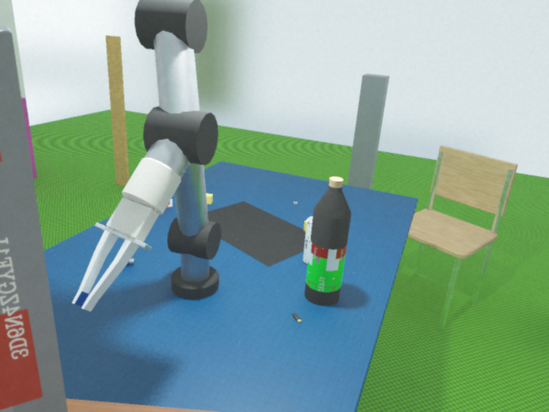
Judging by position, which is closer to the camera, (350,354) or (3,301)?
(3,301)

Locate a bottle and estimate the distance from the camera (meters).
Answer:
[328,245], 1.017 meters

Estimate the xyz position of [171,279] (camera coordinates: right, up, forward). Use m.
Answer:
(-0.250, -0.179, 1.084)

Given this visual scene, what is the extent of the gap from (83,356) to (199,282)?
0.301 metres

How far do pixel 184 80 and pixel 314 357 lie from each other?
0.595 m

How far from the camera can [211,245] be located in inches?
41.17

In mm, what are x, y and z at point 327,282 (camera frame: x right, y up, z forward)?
(125, -182, 1054)

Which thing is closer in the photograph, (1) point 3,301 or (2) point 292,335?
(1) point 3,301

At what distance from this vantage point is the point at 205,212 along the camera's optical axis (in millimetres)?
1014

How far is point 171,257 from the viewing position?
1.250 metres

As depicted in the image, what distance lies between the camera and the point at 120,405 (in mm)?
353

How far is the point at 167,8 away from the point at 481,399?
1.954 meters

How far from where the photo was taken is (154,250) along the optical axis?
1280 millimetres

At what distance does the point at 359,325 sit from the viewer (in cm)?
101.7

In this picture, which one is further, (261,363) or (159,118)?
(261,363)

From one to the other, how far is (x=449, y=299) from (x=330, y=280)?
1.446 metres

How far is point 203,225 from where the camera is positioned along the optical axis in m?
1.024

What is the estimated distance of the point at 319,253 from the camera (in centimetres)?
103.2
